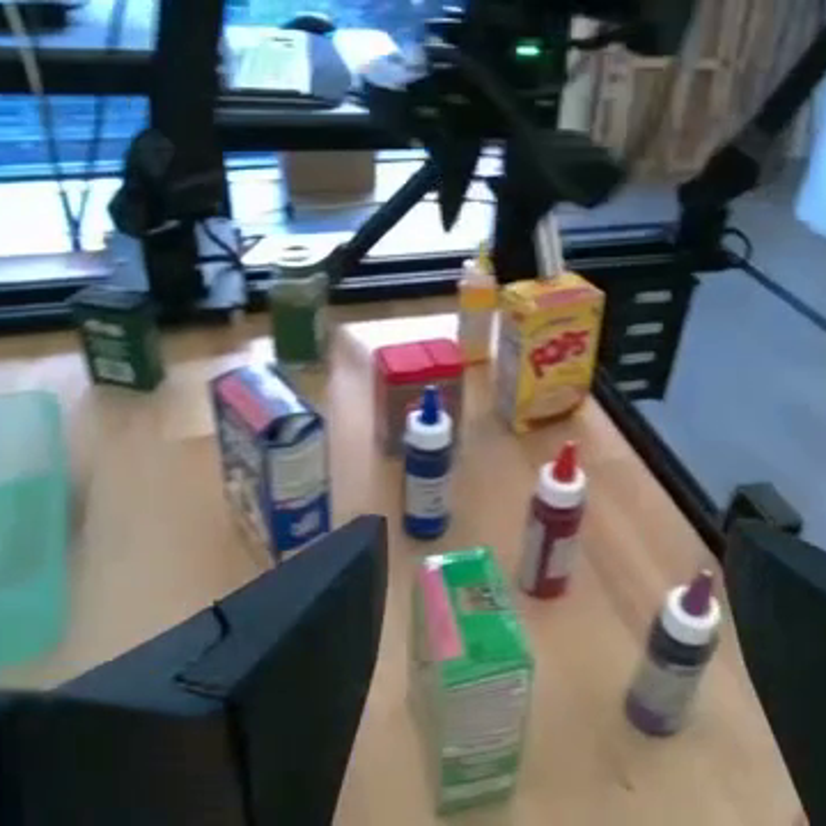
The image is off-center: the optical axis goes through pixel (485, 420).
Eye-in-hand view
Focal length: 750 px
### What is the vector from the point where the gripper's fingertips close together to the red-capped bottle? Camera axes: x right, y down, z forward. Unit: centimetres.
3.1, 4.4, 34.5

